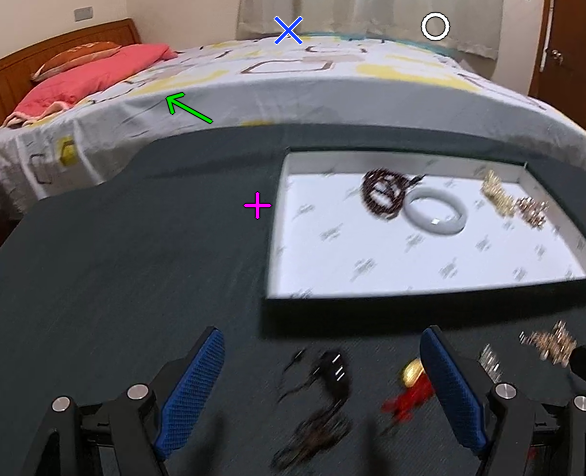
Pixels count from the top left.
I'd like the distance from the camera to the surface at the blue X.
Roughly 154.1 centimetres.

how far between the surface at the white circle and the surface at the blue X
Roughly 90.9 centimetres.

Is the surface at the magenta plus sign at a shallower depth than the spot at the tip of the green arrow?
Yes.

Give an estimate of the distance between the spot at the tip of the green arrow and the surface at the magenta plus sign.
Roughly 43.2 centimetres.

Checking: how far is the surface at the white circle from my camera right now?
Roughly 131.9 centimetres.

